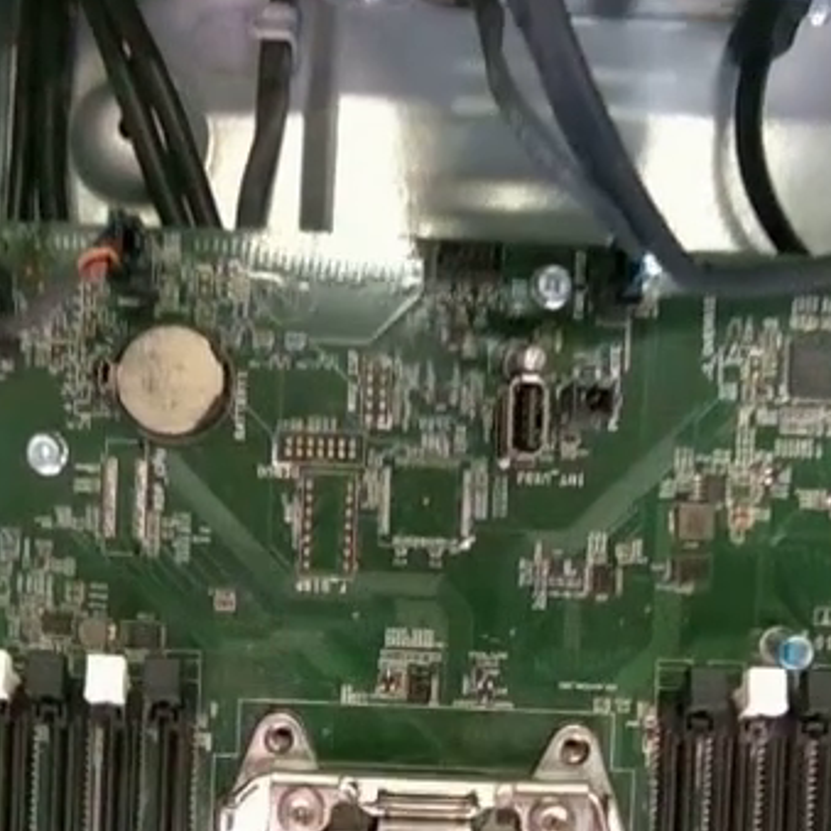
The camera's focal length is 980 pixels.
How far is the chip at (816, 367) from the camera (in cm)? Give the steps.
True size ≈ 1.2 cm
Opposite edges: (816, 339), (816, 400)
Size in pixels = 400 - 339 = 61 px
Depth = focal length · true size / size in pixels = 980 · 1.2 / 61 = 19.3 cm
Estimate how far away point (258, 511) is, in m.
0.18
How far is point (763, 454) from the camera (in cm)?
18.6
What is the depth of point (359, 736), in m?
0.18
